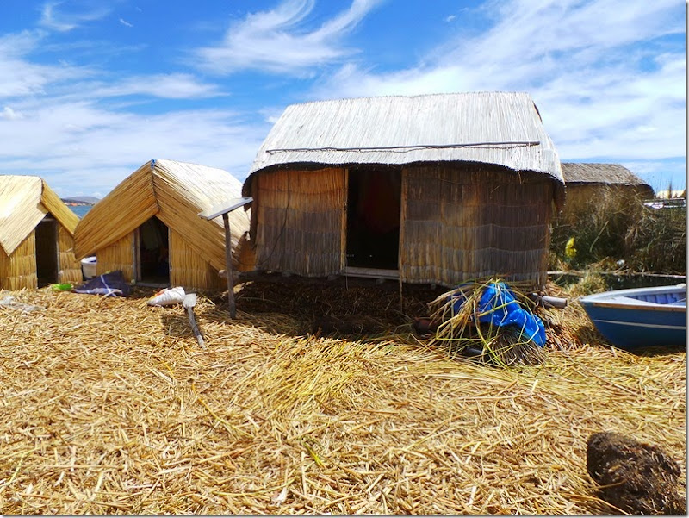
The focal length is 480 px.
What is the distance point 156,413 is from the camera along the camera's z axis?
4.39 metres

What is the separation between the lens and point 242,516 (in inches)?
123

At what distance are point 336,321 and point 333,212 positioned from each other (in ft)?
5.64

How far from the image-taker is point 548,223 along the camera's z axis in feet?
23.3

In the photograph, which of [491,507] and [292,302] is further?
[292,302]

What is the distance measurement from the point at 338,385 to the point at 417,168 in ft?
11.6

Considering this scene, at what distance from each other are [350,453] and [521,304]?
3983 mm

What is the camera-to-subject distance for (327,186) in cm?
746

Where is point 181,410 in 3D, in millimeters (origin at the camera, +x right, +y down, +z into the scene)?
(-1506, 1399, 4445)

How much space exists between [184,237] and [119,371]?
4215 millimetres

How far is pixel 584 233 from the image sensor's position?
45.1 feet

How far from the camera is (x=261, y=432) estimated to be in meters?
4.07

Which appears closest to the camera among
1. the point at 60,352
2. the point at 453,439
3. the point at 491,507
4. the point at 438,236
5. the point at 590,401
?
the point at 491,507

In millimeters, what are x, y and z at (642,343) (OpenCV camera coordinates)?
(4216, 1196, 6824)

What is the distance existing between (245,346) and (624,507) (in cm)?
435

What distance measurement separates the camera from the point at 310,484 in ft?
11.1

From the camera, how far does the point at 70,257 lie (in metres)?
11.4

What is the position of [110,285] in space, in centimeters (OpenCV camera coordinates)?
(-460, 53, 948)

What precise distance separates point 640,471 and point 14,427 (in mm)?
4855

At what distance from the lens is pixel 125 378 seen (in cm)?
516

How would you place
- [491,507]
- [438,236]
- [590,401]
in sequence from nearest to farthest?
1. [491,507]
2. [590,401]
3. [438,236]

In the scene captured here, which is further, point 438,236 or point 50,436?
point 438,236

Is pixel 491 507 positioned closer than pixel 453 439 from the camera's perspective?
Yes
